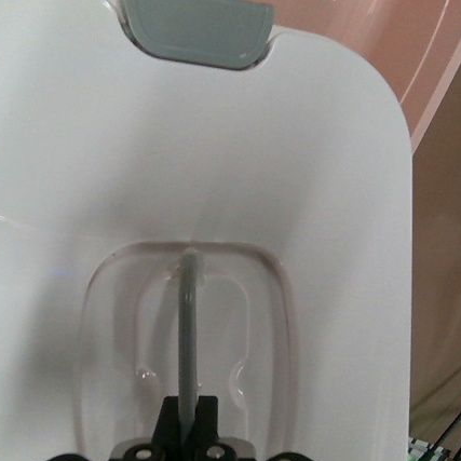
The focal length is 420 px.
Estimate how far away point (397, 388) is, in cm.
20.3
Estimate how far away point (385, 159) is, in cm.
19.8
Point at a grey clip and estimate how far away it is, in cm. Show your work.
Location: (195, 26)
Edges: (126, 35), (269, 35)
Size in pixels = 269 - 126 = 143 px
True size ≈ 6.0 cm
Depth = focal length × true size / size in pixels = 420 × 6.0 / 143 = 17.6 cm
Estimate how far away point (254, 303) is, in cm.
20.2
